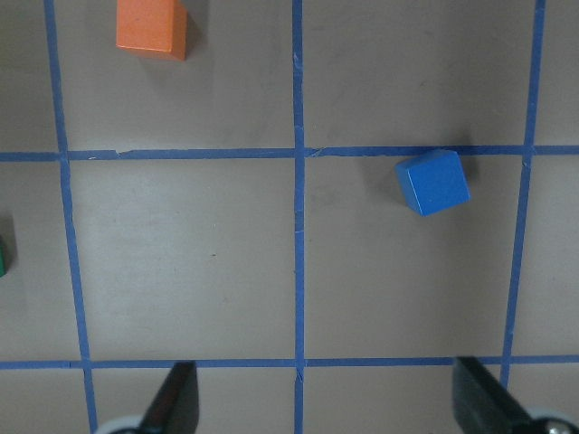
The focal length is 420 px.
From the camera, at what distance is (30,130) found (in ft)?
1.409

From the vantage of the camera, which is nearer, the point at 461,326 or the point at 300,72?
the point at 300,72

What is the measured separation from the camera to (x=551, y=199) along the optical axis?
17.45 inches

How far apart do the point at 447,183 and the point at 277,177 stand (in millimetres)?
167

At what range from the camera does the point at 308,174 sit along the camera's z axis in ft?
1.438

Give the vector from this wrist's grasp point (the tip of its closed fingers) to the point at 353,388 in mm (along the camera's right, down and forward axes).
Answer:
(60, 141, 326)

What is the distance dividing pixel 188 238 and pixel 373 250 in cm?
19.9

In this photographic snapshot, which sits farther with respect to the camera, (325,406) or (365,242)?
(325,406)

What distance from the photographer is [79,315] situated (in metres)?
0.469

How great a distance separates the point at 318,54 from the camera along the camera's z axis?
0.415 meters

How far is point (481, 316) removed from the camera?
18.47 inches

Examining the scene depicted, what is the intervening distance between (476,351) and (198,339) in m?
0.315

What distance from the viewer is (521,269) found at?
1.505ft

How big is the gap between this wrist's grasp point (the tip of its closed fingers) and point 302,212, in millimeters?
293

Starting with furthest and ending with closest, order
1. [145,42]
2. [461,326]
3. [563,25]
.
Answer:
[461,326] → [563,25] → [145,42]

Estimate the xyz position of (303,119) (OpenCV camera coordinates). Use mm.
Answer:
(12, -99, 427)

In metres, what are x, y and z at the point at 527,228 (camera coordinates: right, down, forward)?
(0.253, 0.012, 0.449)

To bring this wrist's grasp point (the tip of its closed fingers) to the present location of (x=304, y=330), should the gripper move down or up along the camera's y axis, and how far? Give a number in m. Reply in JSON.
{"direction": "down", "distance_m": 0.070}

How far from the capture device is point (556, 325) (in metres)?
0.472

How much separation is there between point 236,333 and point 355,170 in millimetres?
223

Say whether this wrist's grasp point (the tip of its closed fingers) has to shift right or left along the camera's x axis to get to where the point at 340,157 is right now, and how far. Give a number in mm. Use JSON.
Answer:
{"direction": "right", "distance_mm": 39}

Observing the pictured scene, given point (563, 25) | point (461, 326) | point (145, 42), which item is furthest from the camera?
point (461, 326)

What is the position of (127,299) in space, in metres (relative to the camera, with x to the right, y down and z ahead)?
(-0.182, 0.092, 0.465)

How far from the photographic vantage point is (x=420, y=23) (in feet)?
1.344

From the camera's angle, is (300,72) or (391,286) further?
(391,286)

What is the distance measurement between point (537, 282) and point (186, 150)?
40.5 cm

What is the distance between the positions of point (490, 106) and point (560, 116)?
73 millimetres
